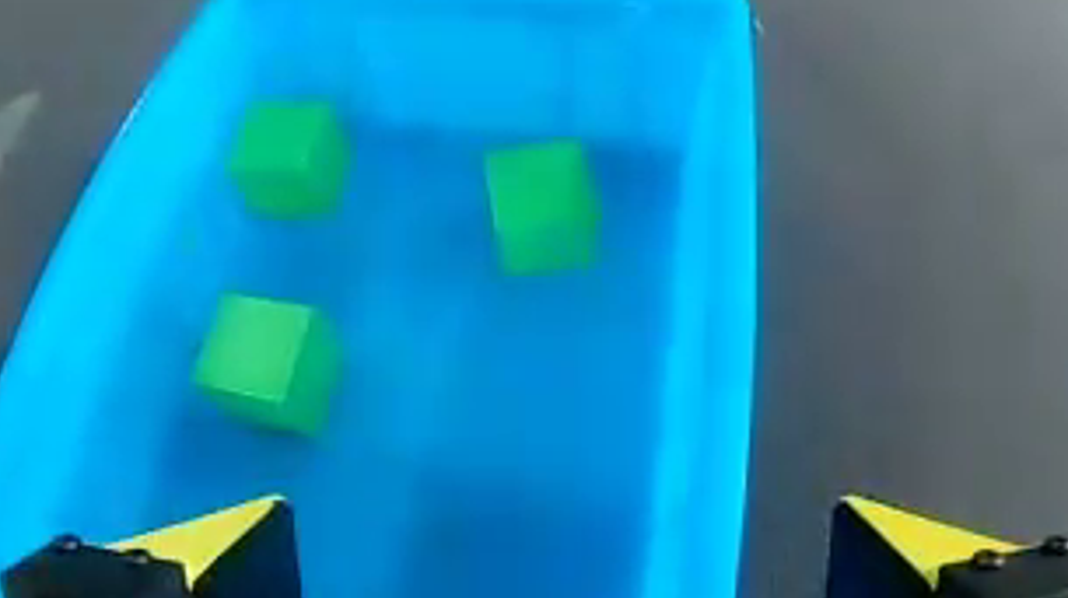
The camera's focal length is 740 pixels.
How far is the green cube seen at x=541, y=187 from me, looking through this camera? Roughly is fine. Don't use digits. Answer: Twenty-one centimetres.
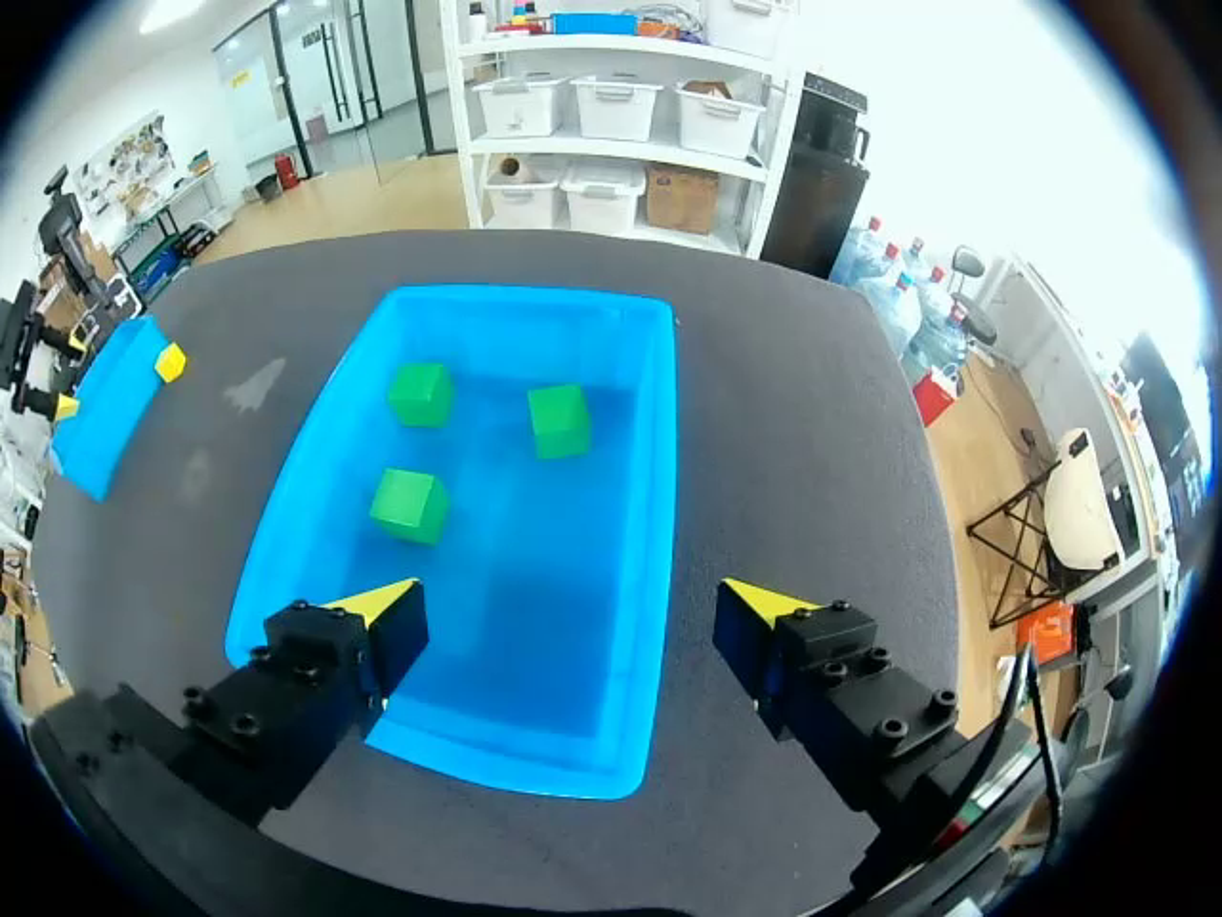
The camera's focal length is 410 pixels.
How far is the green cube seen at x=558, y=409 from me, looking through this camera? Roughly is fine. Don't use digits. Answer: Twenty-one centimetres.
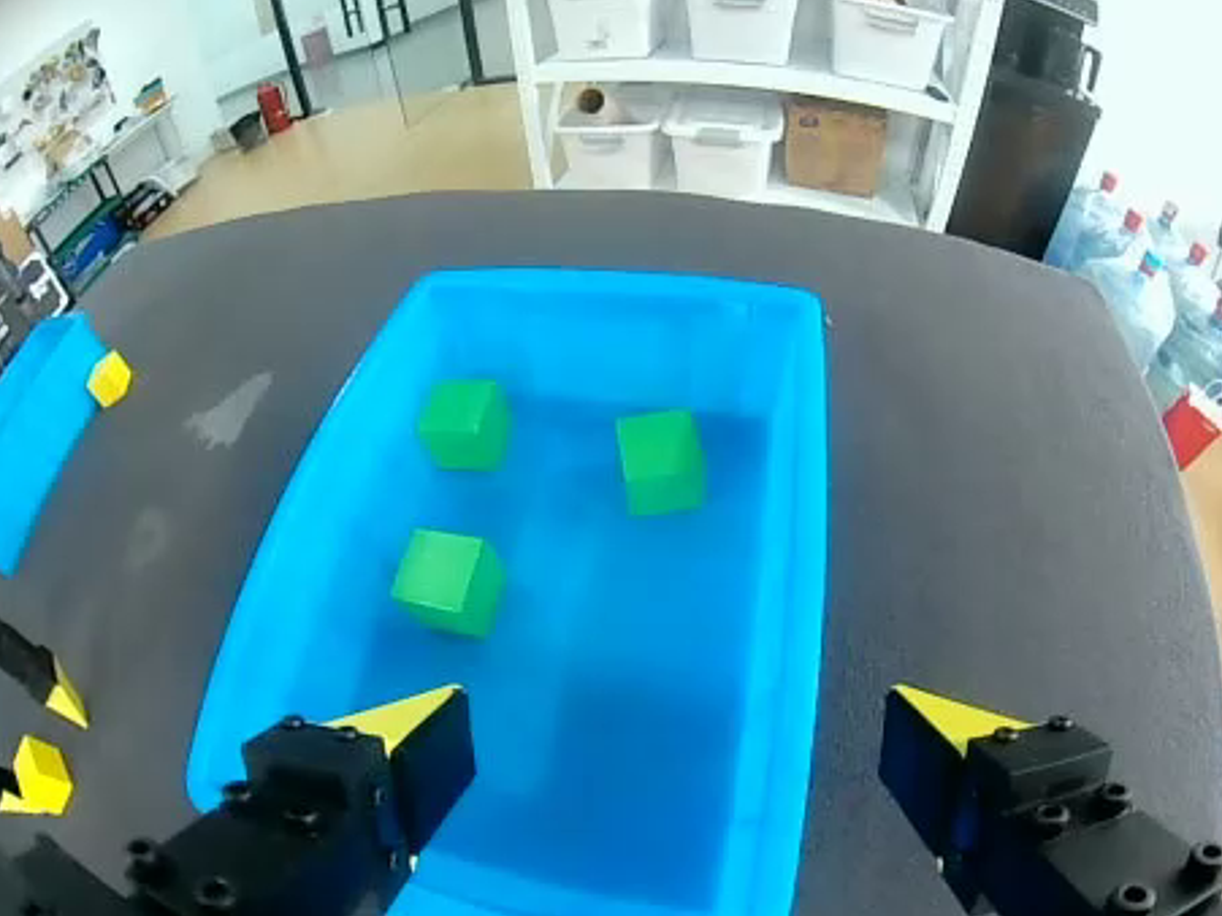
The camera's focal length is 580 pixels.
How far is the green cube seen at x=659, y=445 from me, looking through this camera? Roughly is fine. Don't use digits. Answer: Twenty-one centimetres.
